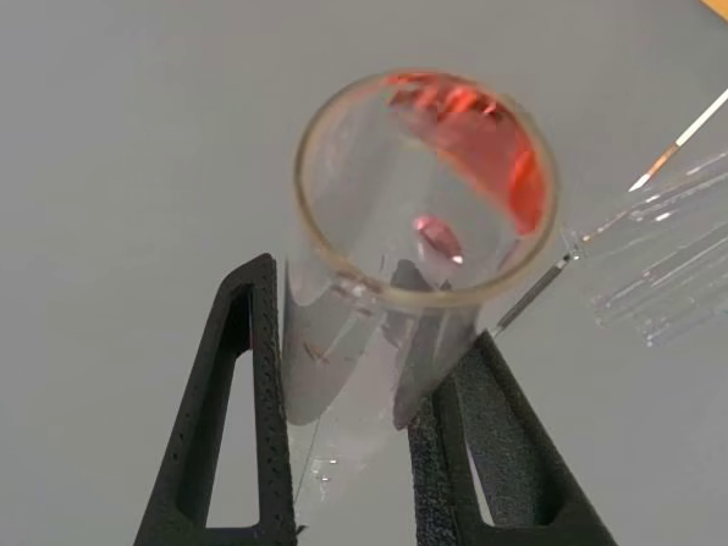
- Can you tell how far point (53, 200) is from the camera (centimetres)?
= 46.7
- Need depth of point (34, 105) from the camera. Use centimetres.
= 47.1
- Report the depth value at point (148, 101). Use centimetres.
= 46.5
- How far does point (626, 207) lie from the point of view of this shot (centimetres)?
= 43.9
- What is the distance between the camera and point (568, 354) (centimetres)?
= 43.6
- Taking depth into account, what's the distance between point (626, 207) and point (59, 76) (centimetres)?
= 33.7
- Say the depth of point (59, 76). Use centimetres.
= 47.1
